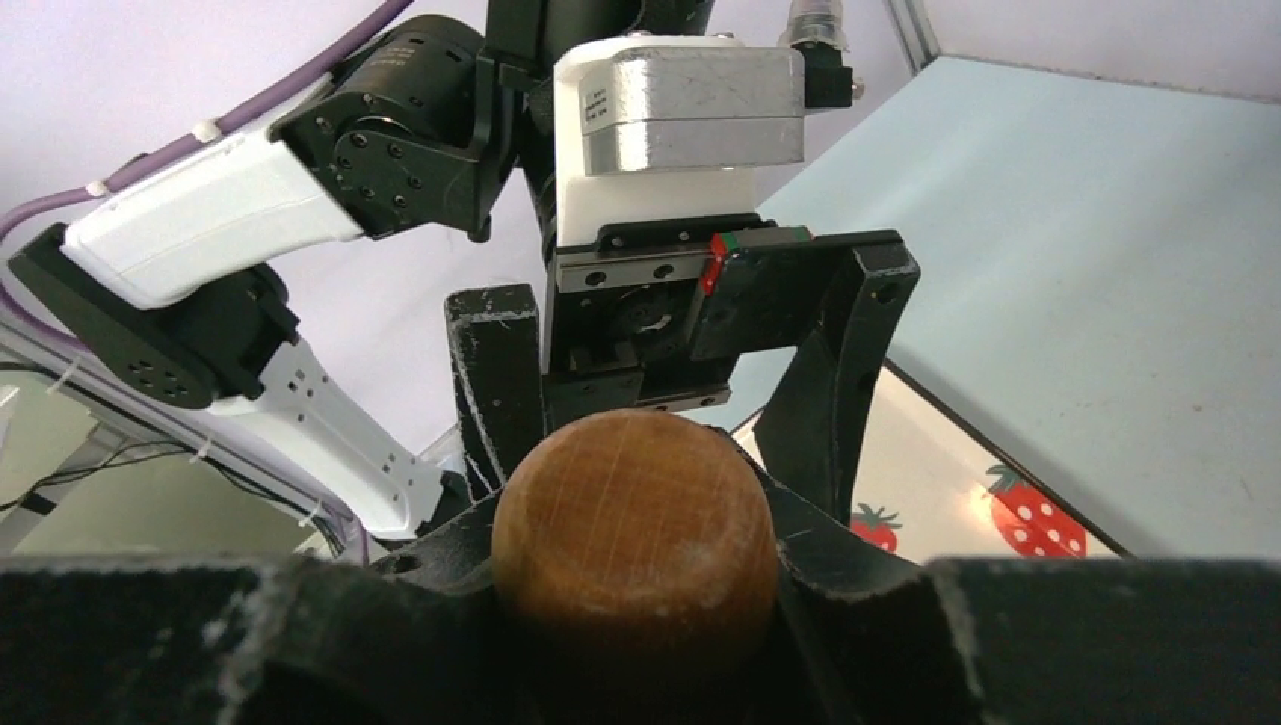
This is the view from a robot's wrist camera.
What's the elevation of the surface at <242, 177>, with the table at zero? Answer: ~42.1 centimetres
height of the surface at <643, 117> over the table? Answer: ~38.8 centimetres
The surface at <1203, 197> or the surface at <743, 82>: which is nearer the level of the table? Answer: the surface at <1203, 197>
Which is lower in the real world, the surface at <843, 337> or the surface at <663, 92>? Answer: the surface at <843, 337>
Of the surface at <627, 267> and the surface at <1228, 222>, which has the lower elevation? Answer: the surface at <1228, 222>
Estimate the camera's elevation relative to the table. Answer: ~43.2 centimetres
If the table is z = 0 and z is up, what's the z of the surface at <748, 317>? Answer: ~30.6 centimetres
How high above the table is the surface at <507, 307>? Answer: ~36.9 centimetres
